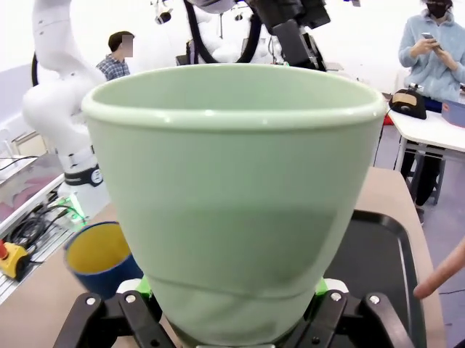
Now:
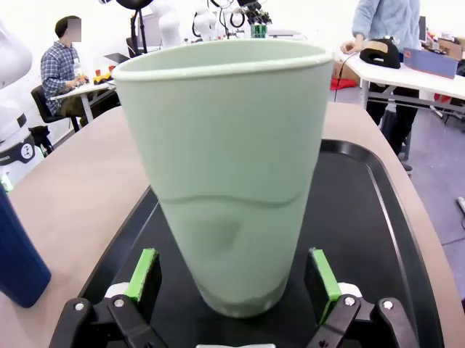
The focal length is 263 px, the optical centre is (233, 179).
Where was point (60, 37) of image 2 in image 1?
[113, 51]
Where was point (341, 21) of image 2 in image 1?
[384, 57]
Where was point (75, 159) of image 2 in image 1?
hidden
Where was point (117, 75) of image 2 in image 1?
moved
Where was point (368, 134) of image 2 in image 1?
[403, 207]
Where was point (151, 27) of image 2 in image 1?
hidden
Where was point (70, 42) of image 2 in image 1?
[123, 57]
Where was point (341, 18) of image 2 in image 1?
[384, 54]
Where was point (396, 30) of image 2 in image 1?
[437, 82]
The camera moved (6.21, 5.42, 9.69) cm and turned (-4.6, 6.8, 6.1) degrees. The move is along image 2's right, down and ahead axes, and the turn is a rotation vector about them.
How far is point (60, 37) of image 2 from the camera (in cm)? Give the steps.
Same point in image 1: (113, 51)
Lens distortion: too large to triangulate
Estimated depth ≈ 181.9 cm
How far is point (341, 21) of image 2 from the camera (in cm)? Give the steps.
Same point in image 1: (384, 57)
Lens distortion: too large to triangulate
Estimated depth ≈ 345.3 cm
